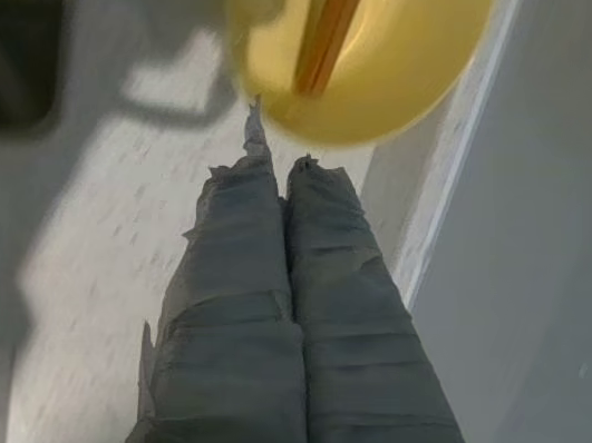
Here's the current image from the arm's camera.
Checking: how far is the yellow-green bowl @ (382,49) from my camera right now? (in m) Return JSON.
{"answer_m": 0.32}

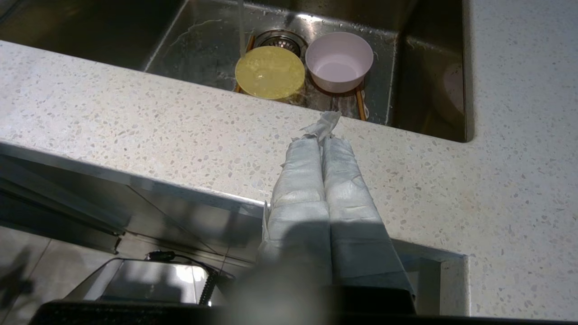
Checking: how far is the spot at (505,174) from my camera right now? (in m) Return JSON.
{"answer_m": 0.25}

